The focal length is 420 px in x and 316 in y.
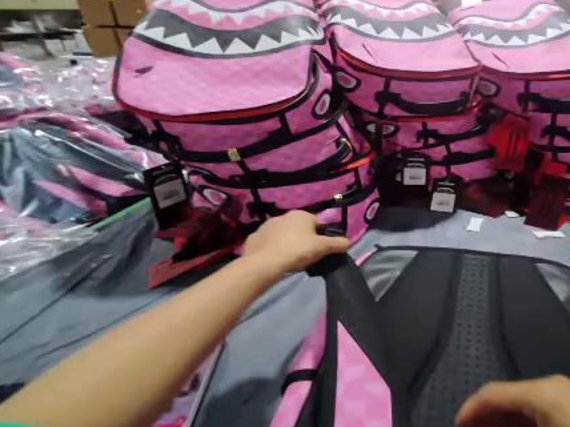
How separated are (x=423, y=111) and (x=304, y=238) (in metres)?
0.522

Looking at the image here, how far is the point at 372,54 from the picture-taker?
0.722 m

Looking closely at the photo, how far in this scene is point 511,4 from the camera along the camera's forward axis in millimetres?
850

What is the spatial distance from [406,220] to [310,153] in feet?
1.020

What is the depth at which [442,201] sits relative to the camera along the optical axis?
88.7cm

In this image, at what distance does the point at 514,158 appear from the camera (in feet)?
2.702

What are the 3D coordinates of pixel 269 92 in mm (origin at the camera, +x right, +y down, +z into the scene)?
(-28, -259, 678)

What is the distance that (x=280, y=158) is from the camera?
72.3 cm

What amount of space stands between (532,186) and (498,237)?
190 millimetres

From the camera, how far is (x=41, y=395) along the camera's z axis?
0.274 metres

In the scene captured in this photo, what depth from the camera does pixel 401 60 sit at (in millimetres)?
706

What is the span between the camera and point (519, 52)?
769 millimetres

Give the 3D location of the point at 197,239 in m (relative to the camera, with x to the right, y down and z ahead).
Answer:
(-0.147, 0.056, 0.858)

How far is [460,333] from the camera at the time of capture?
436 millimetres

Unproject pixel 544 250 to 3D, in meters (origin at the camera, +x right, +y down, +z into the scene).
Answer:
(0.475, 0.102, 0.714)
